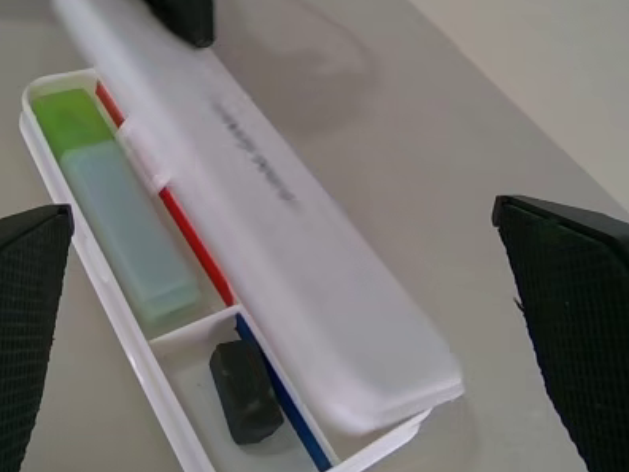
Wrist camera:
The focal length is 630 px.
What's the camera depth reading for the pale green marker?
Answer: About 8.9 in.
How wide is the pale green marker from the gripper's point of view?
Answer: About 1.0 in.
